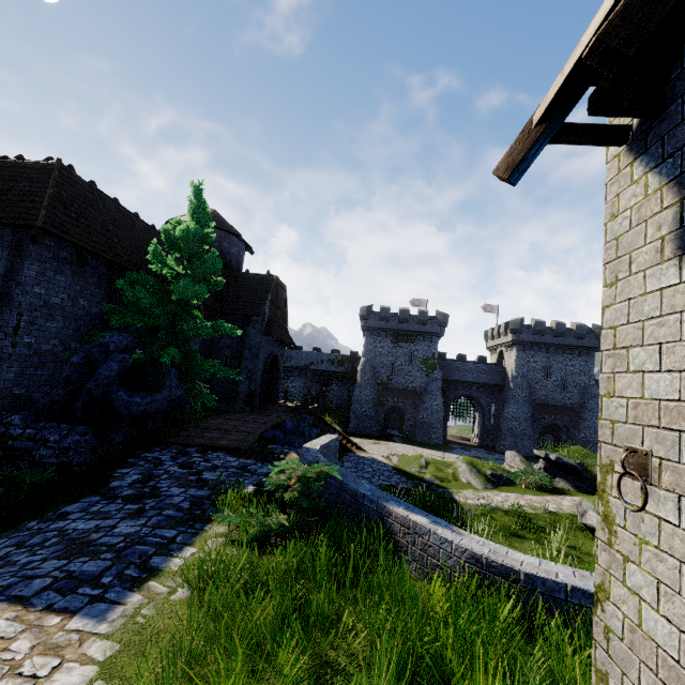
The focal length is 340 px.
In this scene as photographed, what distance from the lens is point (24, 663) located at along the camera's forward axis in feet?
9.30

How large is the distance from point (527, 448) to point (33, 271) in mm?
47914

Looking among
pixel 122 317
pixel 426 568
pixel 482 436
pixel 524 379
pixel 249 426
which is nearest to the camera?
pixel 426 568

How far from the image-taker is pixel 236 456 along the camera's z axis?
1008 centimetres

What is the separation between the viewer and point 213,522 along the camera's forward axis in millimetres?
5711

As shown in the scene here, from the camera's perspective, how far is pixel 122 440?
9469 mm

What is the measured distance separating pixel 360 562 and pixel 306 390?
149 ft

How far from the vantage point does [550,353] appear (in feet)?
146

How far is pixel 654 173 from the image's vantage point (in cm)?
249

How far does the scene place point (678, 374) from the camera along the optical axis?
214 centimetres

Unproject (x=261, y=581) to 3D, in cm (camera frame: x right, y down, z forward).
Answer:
(-96, 284, 407)

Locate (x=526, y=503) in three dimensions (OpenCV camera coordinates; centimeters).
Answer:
(763, 669, 1423)

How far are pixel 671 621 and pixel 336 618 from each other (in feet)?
8.84

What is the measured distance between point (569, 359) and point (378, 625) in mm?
50109

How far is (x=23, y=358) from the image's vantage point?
32.7 ft

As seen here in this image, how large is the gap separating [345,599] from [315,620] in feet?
1.31

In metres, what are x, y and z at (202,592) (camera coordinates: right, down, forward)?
(-1.61, 2.89, 3.96)

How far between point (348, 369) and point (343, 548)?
44547 millimetres

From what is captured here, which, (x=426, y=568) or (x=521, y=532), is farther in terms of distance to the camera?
(x=521, y=532)

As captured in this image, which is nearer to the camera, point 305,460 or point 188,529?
point 188,529

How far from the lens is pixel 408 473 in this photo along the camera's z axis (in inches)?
709

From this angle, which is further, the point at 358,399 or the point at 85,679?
the point at 358,399

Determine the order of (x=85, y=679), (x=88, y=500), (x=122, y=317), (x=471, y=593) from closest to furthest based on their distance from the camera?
(x=85, y=679)
(x=471, y=593)
(x=88, y=500)
(x=122, y=317)
